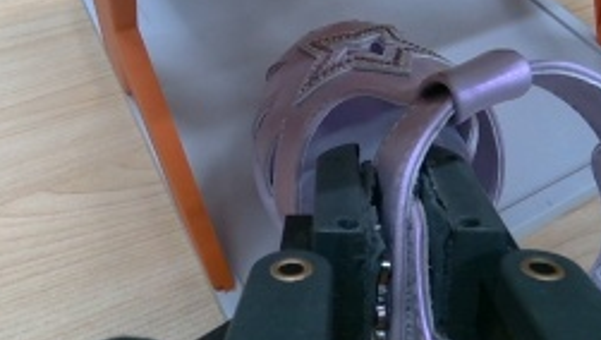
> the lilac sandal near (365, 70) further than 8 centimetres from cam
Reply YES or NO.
YES
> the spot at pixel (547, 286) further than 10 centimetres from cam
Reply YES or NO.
NO
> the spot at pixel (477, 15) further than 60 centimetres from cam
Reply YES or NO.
NO
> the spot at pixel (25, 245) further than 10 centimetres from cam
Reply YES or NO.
YES
